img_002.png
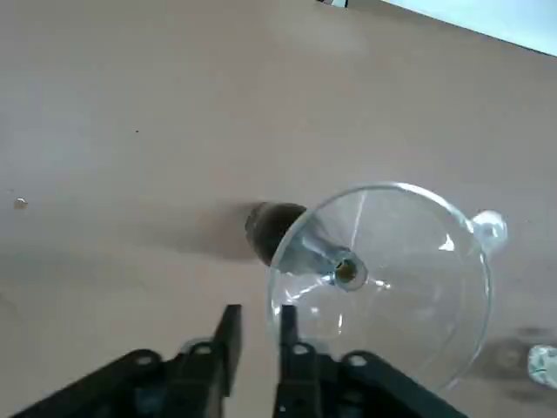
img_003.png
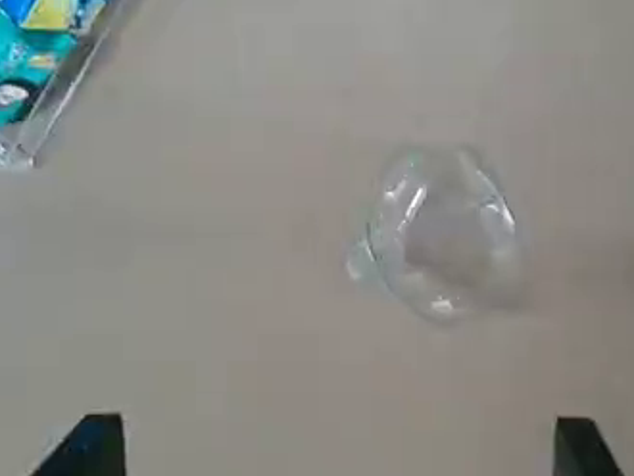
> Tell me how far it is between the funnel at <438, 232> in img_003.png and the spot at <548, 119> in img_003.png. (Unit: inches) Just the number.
4.1
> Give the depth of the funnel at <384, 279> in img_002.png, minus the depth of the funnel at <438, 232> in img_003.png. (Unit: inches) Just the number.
-9.9
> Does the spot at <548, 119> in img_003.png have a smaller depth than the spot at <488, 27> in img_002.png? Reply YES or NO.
YES
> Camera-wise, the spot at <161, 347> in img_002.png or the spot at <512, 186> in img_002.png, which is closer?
spot at <161, 347> in img_002.png
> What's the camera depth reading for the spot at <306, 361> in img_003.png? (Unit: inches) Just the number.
22.2
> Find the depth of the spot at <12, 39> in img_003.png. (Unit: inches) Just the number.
20.6
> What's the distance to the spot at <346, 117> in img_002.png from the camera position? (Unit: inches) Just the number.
21.4
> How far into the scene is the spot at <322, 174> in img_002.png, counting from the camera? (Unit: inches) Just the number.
21.3
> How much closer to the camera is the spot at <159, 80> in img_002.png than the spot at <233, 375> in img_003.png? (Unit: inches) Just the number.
4.0
